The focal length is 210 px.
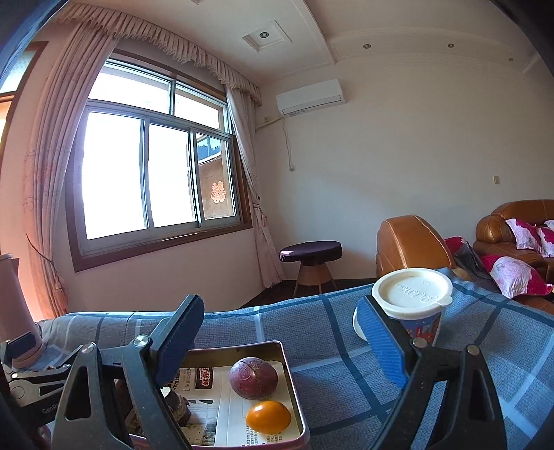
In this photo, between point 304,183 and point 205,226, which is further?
point 304,183

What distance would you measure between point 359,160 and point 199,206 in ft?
5.58

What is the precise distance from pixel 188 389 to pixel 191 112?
2264 millimetres

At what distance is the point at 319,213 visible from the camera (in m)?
2.37

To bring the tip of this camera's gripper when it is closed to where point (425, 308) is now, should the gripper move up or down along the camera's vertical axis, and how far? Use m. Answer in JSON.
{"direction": "down", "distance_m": 0.031}

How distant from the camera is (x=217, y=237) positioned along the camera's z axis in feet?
6.09

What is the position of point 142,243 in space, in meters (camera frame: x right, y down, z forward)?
(-0.895, 0.031, 1.192)

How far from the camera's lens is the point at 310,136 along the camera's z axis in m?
2.26

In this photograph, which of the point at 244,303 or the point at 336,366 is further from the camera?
the point at 244,303

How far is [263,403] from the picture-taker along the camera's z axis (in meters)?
0.15

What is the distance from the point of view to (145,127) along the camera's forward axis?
1.22 metres

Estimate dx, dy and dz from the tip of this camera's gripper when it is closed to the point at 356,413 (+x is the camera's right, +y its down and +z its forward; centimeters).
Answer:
(7.5, 13.5, 1.6)

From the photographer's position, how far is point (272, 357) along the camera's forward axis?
24.3cm

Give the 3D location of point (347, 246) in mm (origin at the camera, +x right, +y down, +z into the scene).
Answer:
(767, 96, 2310)

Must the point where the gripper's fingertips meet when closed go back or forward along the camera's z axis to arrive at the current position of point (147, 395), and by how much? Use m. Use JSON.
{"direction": "back", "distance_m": 0.088}

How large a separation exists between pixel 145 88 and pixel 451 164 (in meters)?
3.10

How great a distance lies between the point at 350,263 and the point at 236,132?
1.94 metres

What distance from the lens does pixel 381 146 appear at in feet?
6.43

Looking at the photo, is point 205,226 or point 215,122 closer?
point 205,226

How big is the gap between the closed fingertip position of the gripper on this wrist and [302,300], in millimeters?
199

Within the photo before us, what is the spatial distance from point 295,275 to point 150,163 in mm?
1943

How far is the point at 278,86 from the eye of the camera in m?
2.27

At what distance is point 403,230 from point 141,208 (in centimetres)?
170.4

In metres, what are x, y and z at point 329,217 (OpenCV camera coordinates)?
(0.563, -0.231, 2.337)

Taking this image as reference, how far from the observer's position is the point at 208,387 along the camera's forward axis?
208 millimetres
